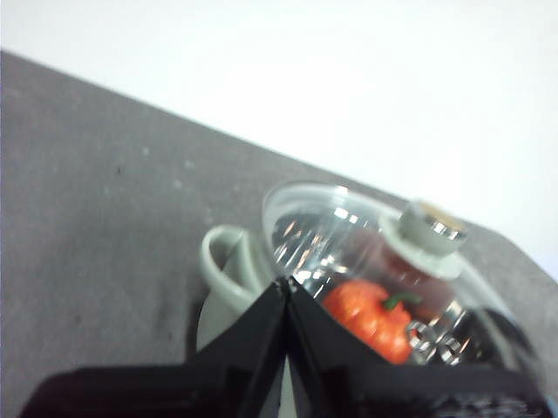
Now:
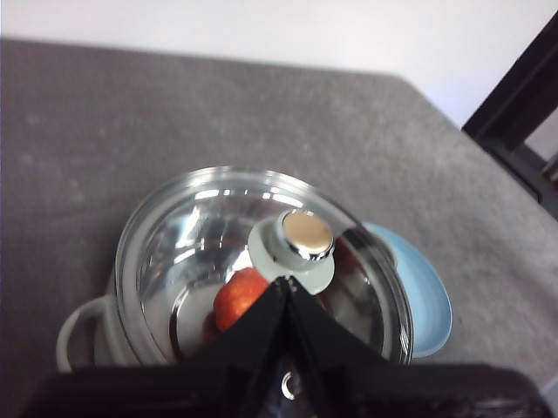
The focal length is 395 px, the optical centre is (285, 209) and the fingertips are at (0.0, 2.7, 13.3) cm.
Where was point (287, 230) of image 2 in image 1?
[421, 208]
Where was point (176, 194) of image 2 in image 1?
[304, 196]
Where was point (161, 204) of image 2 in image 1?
[291, 200]
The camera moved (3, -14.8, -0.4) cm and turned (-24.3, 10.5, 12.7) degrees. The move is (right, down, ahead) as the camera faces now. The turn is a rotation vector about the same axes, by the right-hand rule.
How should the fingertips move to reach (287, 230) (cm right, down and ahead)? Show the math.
Match in image 1: (421, 208)
Lens distortion: small
Without the rotation = (421, 208) rotated by (24.3, -10.5, -12.7) degrees = (331, 9)
Shift in y = 9 - 230 = -221 px
Pixels from centre = 9 - 209 = -200 px
Depth = (focal length · move down - pixels from centre · move ahead) / shift = (395 · (-14.8) - (-200) · (-0.4)) / (-221) = (-5846 - 80) / (-221) = -5926 / (-221) = 26.8 cm
Right of the camera = (x - centre x) · depth / focal length = (287 - 285) · 26.8 / 395 = 0.1 cm
Down from the camera = (y - centre y) · depth / focal length = (230 - 209) · 26.8 / 395 = 1.4 cm
From the fingertips = (right, down, depth) - fingertips = (0.1, 1.4, 26.8) - (0.0, 2.7, 13.3) = (0.1, -1.3, 13.5) cm
If I closed now, would that point be between the fingertips? no
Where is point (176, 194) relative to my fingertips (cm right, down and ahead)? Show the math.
Match in image 1: (304, 196)
Lens distortion: small
Without the rotation = (304, 196) rotated by (24.3, -10.5, -12.7) degrees = (205, 19)
Shift in y = 19 - 194 = -175 px
Pixels from centre = 19 - 209 = -190 px
Depth = (focal length · move down - pixels from centre · move ahead) / shift = (395 · (-14.8) - (-190) · (-0.4)) / (-175) = (-5846 - 76) / (-175) = -5922 / (-175) = 33.8 cm
Right of the camera = (x - centre x) · depth / focal length = (176 - 285) · 33.8 / 395 = -9.3 cm
Down from the camera = (y - centre y) · depth / focal length = (194 - 209) · 33.8 / 395 = -1.3 cm
From the fingertips = (right, down, depth) - fingertips = (-9.3, -1.3, 33.8) - (0.0, 2.7, 13.3) = (-9.3, -4.0, 20.5) cm
If I closed now, would that point be between the fingertips? no
